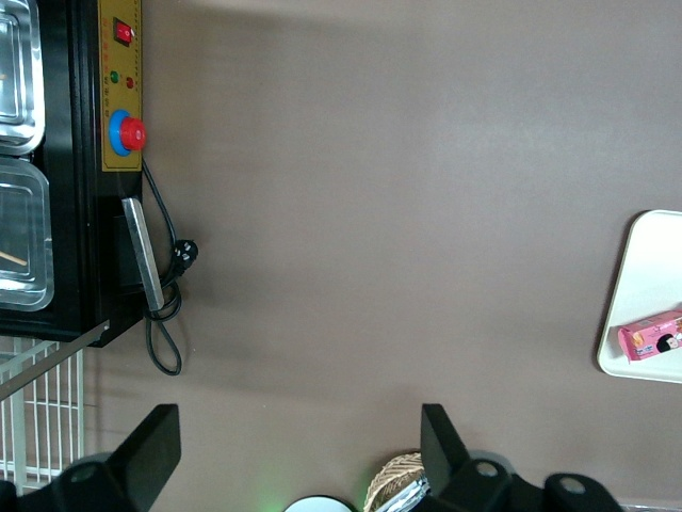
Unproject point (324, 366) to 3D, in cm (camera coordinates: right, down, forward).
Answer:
(-3.1, 16.6, 65.7)

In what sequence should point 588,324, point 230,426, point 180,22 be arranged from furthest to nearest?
point 230,426
point 588,324
point 180,22

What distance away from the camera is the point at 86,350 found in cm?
67.4

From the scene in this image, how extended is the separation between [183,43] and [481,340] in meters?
0.610

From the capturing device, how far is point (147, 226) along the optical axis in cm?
61.1

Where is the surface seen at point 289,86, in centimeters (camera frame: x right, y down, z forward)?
(-7.6, -24.3, 57.3)

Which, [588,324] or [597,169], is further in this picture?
[588,324]

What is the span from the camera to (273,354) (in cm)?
65.8

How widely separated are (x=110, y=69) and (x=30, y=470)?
2.258 ft

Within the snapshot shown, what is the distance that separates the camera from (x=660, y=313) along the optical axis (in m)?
0.609

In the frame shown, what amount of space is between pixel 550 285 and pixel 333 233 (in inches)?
13.11

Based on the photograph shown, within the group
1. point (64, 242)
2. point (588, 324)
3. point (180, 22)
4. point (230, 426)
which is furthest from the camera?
point (230, 426)

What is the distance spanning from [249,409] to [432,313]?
337 mm

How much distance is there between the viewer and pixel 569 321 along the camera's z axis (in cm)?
62.4

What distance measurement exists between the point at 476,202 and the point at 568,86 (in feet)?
0.629

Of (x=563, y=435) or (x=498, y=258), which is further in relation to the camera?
(x=563, y=435)

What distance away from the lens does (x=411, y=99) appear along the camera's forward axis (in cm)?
56.8

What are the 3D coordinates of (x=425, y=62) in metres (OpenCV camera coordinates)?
(0.111, -0.270, 0.557)

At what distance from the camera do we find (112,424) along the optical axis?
27.55 inches

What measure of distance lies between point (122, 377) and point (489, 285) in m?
0.610

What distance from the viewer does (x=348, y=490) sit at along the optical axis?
2.313ft

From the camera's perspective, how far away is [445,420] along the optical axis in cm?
12.2

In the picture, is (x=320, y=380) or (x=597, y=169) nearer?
(x=597, y=169)
